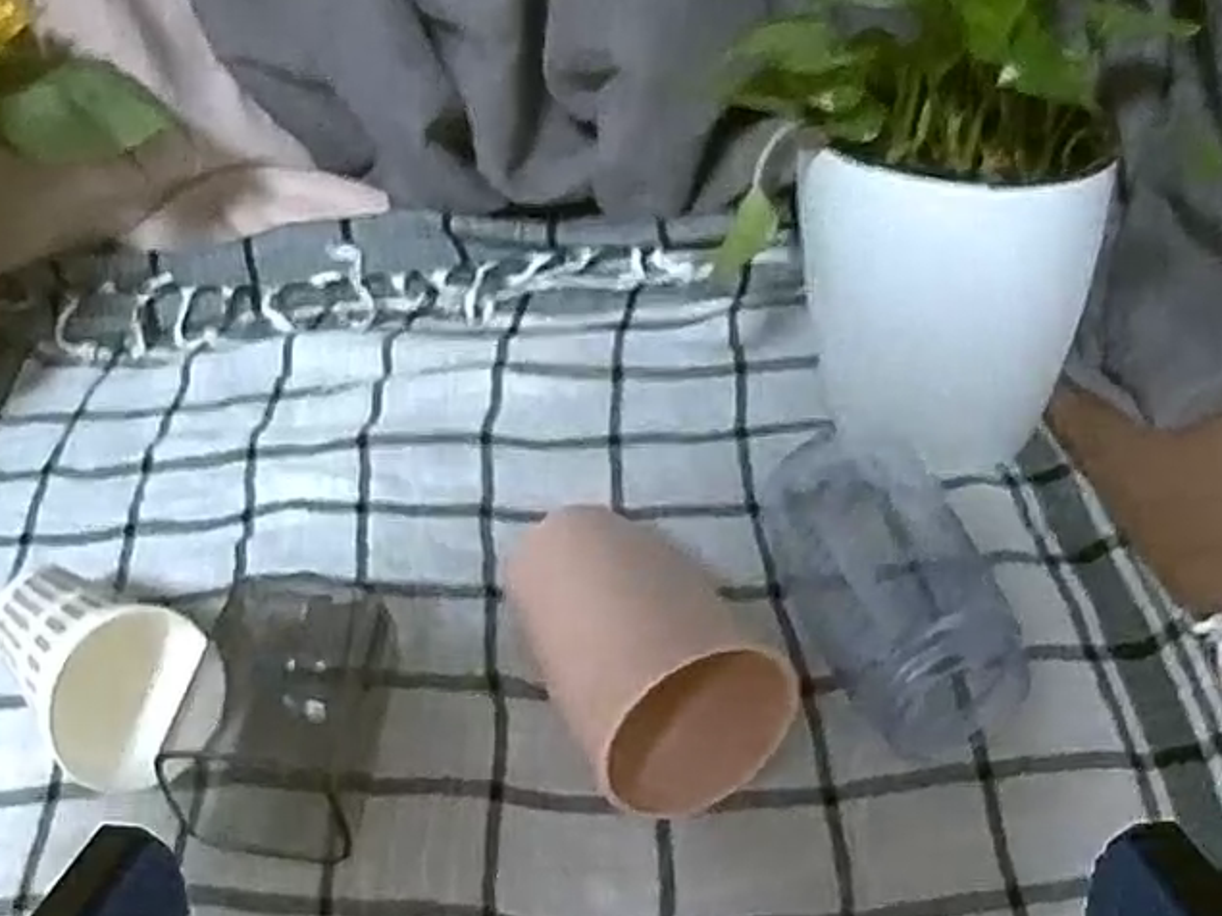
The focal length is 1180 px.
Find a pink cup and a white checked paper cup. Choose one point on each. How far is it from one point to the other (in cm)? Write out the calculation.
Pink cup: pixel (655, 657), depth ≈ 36.3 cm
White checked paper cup: pixel (104, 662), depth ≈ 38.8 cm
Gap in the image plane ≈ 19.5 cm
Depth gap = 38.8 - 36.3 = 2.5 cm
Distance = √(gap in the image plane² + depth gap²) = √(19.5² + 2.5²) = 19.7 cm
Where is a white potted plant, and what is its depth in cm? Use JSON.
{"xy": [945, 301], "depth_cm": 46.4}
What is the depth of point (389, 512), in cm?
53.2
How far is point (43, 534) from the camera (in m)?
0.532
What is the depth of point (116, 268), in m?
0.660
